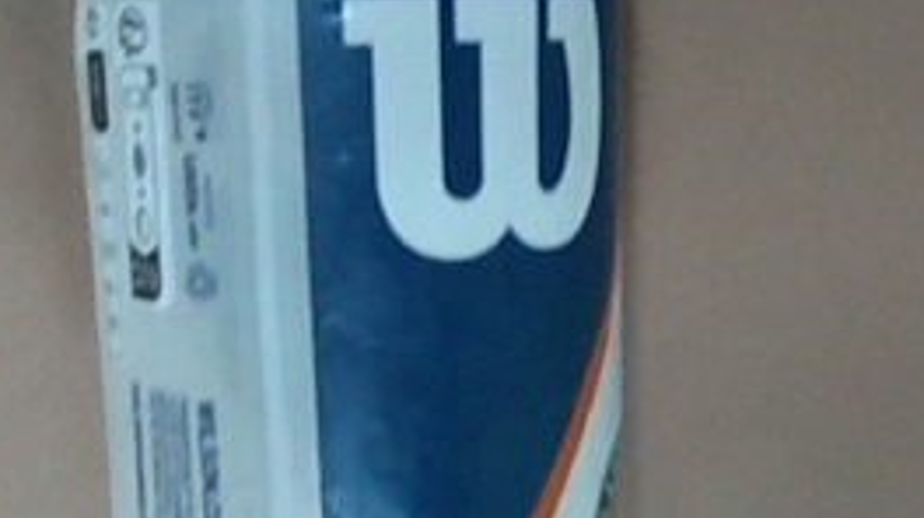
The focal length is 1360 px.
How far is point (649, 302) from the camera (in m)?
0.234
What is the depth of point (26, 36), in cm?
22.5
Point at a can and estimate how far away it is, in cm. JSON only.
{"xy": [369, 446], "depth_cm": 16.2}
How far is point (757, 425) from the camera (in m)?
0.239
